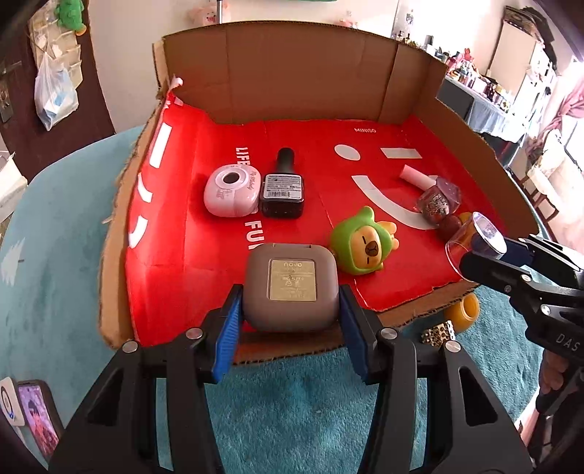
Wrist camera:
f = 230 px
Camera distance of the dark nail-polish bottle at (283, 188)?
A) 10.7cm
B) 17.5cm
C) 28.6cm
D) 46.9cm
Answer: B
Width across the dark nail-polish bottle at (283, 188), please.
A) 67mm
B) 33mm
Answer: B
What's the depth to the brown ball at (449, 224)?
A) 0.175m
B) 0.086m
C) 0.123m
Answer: A
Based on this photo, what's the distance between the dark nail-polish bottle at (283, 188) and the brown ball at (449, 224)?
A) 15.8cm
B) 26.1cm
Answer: A
